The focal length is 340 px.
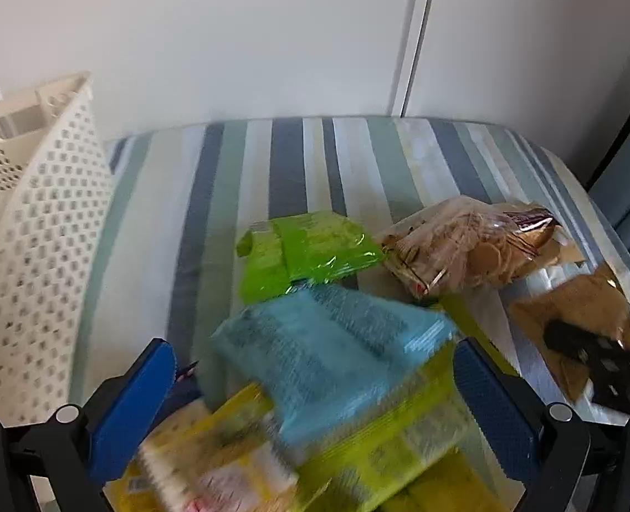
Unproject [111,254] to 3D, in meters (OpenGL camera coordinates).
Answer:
(-0.149, 0.000, -0.219)

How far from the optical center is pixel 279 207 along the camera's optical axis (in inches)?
9.98

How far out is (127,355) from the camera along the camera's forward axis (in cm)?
18.1

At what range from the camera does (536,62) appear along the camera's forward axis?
0.946 ft

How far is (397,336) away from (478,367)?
4.5 cm

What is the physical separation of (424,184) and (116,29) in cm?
30.1

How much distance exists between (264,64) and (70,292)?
0.242 metres

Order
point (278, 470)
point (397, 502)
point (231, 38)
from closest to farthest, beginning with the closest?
point (278, 470) < point (397, 502) < point (231, 38)

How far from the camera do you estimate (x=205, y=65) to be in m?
0.257

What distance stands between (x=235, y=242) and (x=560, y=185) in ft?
1.126

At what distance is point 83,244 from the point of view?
0.194 metres

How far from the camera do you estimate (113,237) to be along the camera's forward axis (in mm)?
227

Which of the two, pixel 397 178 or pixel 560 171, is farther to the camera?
pixel 560 171

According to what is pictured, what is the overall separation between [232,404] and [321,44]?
28.6 centimetres

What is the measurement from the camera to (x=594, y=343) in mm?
128

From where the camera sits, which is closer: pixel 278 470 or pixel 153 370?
pixel 153 370

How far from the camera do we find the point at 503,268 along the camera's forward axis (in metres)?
0.191

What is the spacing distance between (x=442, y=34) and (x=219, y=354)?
0.333m

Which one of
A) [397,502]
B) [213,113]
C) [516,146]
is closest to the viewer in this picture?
[397,502]

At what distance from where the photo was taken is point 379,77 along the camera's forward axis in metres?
0.300

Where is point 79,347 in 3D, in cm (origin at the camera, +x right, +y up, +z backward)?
(-15.2, -6.1, -17.7)

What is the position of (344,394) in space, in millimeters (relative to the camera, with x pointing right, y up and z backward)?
(10, -49, -114)

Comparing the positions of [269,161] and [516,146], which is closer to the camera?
[269,161]
